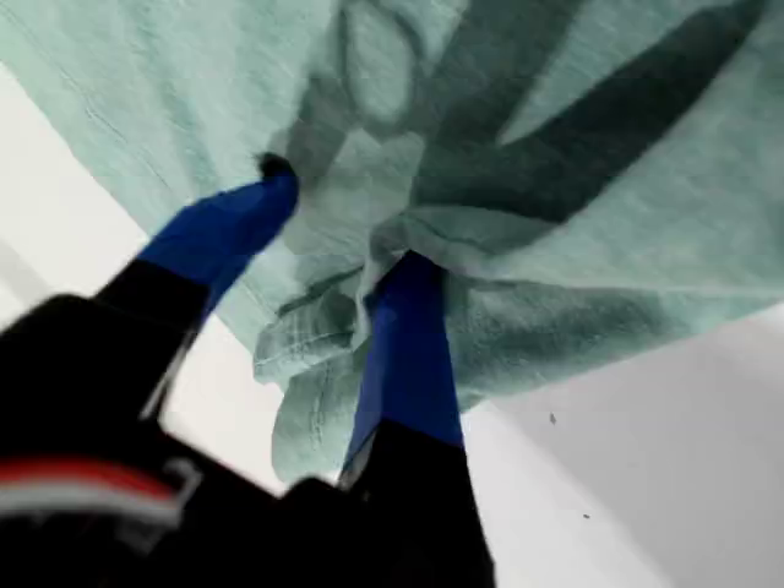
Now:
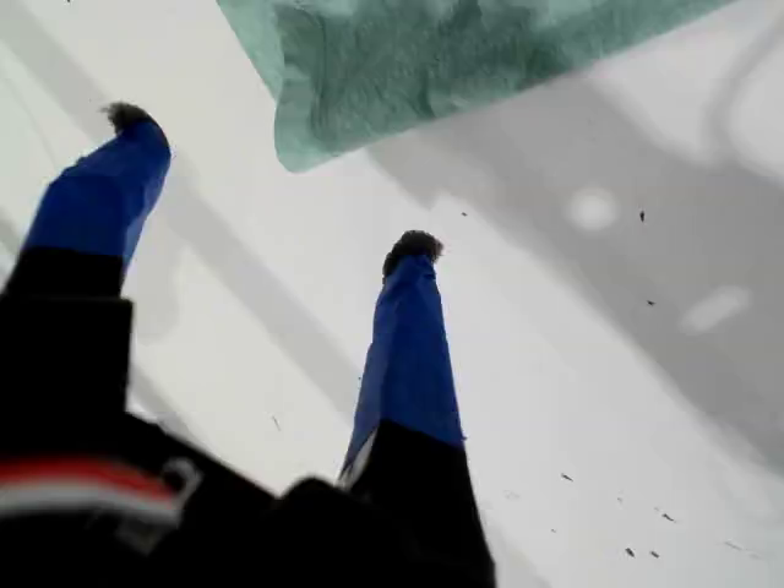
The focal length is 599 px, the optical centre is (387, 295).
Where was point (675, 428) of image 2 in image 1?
out of view
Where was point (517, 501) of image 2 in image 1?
out of view
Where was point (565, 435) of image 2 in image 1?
out of view
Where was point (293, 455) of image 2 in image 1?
out of view
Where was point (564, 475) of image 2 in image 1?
out of view
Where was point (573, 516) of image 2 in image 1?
out of view
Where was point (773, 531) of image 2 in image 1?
out of view
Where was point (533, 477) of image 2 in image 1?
out of view
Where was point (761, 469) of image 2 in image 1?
out of view
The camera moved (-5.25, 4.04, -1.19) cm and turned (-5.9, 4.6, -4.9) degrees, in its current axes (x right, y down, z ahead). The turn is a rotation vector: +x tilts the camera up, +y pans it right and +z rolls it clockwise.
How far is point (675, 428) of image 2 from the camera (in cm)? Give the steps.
Same point in image 1: out of view, so can't triangulate
Depth ≈ 20.9 cm
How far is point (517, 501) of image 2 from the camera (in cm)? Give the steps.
Same point in image 1: out of view, so can't triangulate
Depth ≈ 26.6 cm
